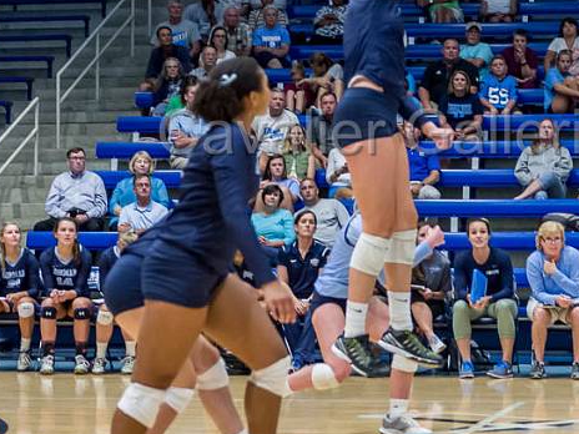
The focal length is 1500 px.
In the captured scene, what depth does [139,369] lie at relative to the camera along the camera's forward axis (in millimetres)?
5506

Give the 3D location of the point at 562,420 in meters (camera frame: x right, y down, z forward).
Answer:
(1.63, 1.22, 8.95)

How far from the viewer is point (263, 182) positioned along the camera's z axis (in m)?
14.6

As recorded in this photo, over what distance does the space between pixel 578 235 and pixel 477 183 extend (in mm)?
1732

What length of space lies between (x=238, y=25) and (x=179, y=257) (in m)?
13.3

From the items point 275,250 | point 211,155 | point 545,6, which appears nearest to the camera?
point 211,155

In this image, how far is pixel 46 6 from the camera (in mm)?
21775

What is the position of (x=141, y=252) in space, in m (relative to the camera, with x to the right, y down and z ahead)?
(-0.57, 0.13, 5.83)

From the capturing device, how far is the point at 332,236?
45.5 ft

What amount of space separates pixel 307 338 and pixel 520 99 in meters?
5.28

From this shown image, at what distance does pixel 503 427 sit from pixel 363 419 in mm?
988

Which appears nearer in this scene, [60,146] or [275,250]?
[275,250]

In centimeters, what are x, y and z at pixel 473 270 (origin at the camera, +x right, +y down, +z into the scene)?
(158, 46, 1282)

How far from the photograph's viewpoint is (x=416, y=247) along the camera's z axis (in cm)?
786

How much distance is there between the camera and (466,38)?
17.9m

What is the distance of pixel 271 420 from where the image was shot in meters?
5.91

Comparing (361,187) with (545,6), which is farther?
(545,6)

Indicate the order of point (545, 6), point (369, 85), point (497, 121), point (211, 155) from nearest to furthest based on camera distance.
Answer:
point (211, 155)
point (369, 85)
point (497, 121)
point (545, 6)

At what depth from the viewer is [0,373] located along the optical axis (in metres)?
13.3

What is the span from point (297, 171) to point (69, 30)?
265 inches

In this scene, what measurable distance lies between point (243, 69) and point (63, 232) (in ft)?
27.6

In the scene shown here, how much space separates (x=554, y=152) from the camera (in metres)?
15.1

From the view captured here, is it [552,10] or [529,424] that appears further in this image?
[552,10]
